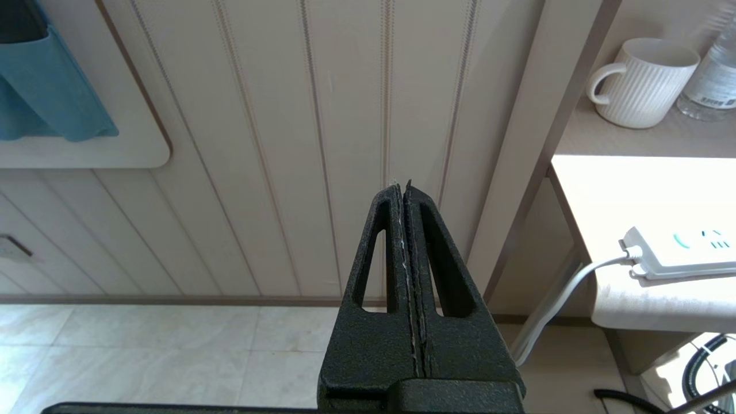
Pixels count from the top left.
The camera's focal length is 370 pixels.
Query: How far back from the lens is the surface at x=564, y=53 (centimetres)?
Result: 41
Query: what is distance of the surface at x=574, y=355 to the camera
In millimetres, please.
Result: 1147
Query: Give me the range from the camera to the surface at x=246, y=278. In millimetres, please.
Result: 1126
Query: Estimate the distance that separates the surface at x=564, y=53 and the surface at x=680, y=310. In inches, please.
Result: 12
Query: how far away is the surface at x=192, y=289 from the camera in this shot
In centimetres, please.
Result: 121
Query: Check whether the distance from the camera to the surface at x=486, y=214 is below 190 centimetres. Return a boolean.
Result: true
